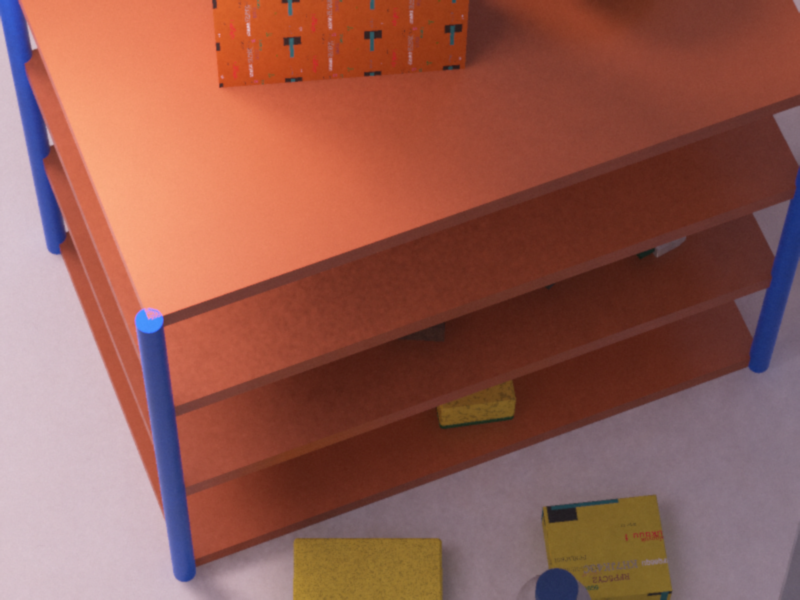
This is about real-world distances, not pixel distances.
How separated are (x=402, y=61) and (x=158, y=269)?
0.21 meters

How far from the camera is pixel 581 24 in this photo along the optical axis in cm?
202.3

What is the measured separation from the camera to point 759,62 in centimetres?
201.2

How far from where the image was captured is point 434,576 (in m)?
2.29

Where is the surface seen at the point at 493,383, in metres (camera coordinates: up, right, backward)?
(-0.060, 0.067, -2.228)

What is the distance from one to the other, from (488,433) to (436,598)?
0.14 meters

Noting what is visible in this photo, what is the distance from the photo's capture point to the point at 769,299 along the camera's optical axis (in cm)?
228.2

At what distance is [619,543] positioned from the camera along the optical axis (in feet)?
7.56

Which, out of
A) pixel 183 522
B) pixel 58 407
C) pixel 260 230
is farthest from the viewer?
pixel 58 407

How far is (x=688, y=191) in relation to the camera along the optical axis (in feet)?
6.98

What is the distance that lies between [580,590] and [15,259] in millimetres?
540

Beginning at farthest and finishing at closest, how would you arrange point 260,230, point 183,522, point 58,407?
1. point 58,407
2. point 183,522
3. point 260,230

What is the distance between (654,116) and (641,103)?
1.2 cm

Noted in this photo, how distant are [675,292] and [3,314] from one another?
0.53 meters

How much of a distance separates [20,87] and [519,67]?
0.39m

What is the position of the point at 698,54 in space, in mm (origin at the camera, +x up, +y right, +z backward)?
(159, 193, -2014)

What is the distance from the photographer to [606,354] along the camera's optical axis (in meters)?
2.38

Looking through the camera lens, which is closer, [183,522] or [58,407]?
[183,522]

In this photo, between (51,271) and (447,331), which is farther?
(51,271)

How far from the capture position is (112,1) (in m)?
2.03

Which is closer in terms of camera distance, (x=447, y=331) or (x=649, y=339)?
(x=447, y=331)

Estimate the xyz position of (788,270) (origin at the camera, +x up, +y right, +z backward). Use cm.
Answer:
(2.1, 27.9, -223.3)

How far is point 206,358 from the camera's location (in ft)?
6.79
